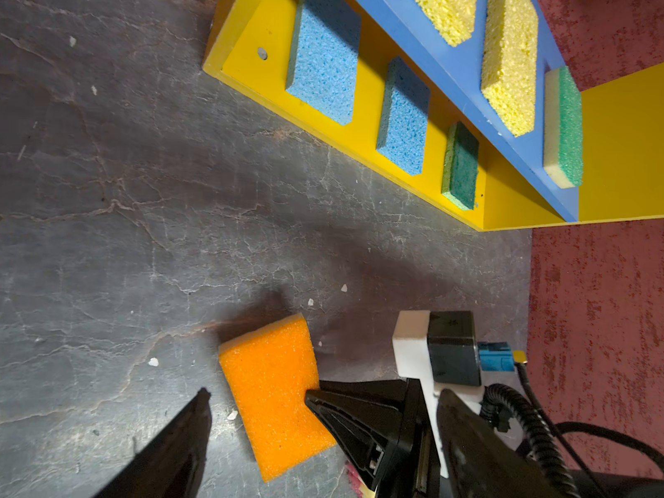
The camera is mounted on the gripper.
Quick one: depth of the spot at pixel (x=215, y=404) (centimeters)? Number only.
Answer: 22.9
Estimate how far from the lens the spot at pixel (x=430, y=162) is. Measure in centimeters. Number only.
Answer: 42.2
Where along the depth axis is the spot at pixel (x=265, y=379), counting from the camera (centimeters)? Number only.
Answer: 21.8
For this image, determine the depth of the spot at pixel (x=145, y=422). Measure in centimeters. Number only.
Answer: 19.8
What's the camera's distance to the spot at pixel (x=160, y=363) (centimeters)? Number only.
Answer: 20.5
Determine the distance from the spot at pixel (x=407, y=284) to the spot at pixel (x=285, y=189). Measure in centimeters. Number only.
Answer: 21.8
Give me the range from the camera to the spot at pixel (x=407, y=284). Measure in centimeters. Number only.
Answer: 39.6
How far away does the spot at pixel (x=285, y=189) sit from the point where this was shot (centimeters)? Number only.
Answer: 27.7
